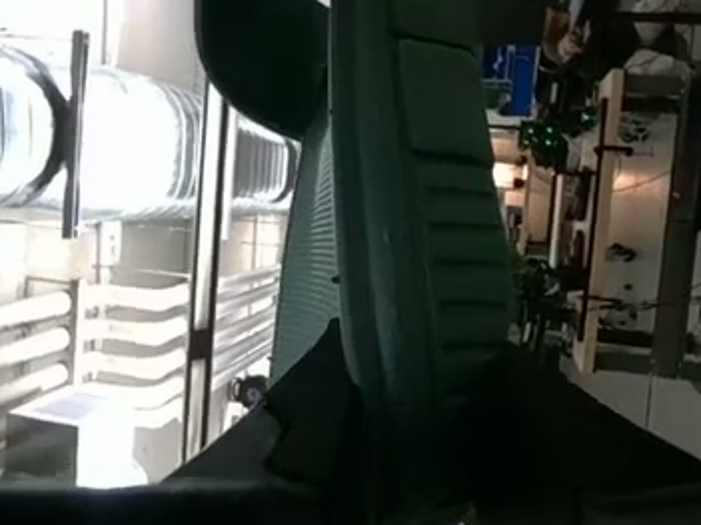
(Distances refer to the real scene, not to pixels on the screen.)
| distance the point at (428, 74) to the point at (582, 42) | 3.1 metres |
| distance the point at (42, 318) to the point at (118, 114) | 1.0 metres |
| distance the point at (614, 28) to the point at (104, 300) | 2.8 metres |
| the point at (104, 300) or the point at (118, 114) farther away | the point at (104, 300) |
